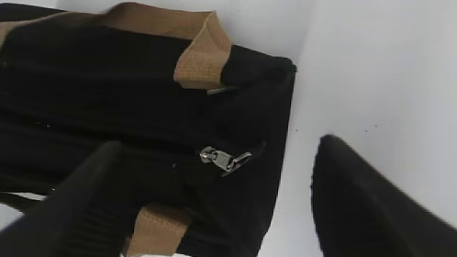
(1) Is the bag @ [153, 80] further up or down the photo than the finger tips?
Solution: Up
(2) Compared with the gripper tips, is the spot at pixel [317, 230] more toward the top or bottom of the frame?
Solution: Bottom
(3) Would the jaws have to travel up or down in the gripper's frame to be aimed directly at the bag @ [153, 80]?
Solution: Down
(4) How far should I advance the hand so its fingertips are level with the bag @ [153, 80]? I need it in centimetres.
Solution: Approximately 12.4cm
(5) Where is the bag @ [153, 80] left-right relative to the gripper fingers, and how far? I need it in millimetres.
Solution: 35mm to the left
